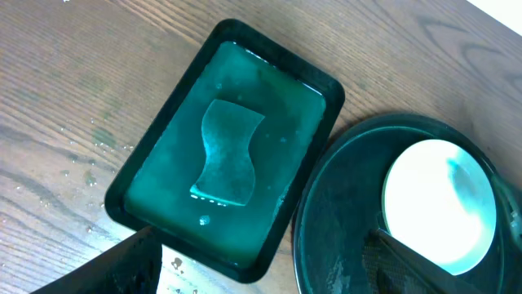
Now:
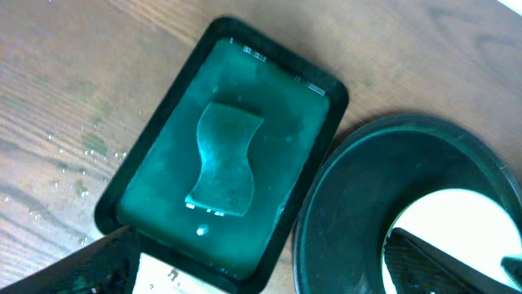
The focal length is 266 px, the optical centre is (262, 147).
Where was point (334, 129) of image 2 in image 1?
[331, 126]
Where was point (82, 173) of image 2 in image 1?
[92, 164]
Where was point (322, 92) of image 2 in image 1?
[319, 92]
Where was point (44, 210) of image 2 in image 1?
[54, 199]
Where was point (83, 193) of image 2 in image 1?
[92, 184]
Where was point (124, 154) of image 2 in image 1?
[132, 147]
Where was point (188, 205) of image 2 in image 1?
[192, 195]
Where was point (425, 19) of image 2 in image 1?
[415, 26]
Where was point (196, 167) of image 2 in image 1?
[200, 159]
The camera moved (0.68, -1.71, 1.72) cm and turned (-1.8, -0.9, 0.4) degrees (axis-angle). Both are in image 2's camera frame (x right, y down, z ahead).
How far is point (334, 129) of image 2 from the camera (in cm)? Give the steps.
In image 1: (331, 126)
Lens distortion: small
Without the rotation = (331, 126) rotated by (1.8, 0.9, -0.4) degrees = (336, 117)
Disparity in y = 117 - 129 = -12 px
Pixels from centre = 117 - 147 = -30 px
Depth = (focal length * move down - pixels from centre * move ahead) / disparity = (266 * (-1.71) - (-30) * 1.72) / (-12) = (-454.86 - (-51.6)) / (-12) = -403.26 / (-12) = 33.6 cm
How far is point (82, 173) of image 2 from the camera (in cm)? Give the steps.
In image 1: (92, 164)
Lens distortion: small
Without the rotation = (92, 164) rotated by (1.8, 0.9, -0.4) degrees = (98, 157)
Disparity in x = 98 - 82 = 16 px
Pixels from centre = 98 - 262 = -164 px
Depth = (focal length * move right - pixels from centre * move ahead) / disparity = (266 * 0.68 - (-164) * 1.72) / 16 = (180.88 - (-282.08)) / 16 = 462.96 / 16 = 28.9 cm
